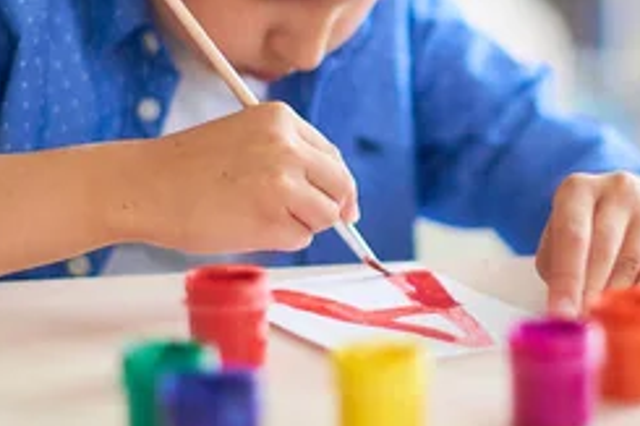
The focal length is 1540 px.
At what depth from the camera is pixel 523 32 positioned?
244cm

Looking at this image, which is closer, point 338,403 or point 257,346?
point 338,403

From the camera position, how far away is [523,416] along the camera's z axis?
611 millimetres

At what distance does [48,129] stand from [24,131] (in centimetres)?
2

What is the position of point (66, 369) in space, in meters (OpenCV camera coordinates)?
(-0.11, 0.07, 0.72)

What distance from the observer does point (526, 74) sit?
123cm

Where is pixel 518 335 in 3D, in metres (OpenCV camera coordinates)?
(0.08, 0.05, 0.61)

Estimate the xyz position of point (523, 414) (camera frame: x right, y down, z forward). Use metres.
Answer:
(0.08, 0.08, 0.61)

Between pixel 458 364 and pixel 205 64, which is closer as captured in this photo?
pixel 458 364

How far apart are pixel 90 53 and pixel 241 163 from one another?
347 millimetres

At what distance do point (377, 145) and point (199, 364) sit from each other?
24.5 inches

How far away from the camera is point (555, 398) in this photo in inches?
23.7

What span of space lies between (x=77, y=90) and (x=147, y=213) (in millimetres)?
304

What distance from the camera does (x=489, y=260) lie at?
3.21 ft

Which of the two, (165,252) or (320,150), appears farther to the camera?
(165,252)

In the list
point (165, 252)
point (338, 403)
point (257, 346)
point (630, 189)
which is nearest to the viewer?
point (338, 403)

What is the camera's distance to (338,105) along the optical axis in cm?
119

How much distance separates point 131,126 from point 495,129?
0.28m

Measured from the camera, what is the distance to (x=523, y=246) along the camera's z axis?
1.17 metres

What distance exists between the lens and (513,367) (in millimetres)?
610

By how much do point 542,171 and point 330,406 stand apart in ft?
1.76

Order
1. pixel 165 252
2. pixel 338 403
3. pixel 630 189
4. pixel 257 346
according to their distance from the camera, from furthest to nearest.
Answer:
pixel 165 252
pixel 630 189
pixel 257 346
pixel 338 403

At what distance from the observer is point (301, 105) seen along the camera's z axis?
3.87 feet
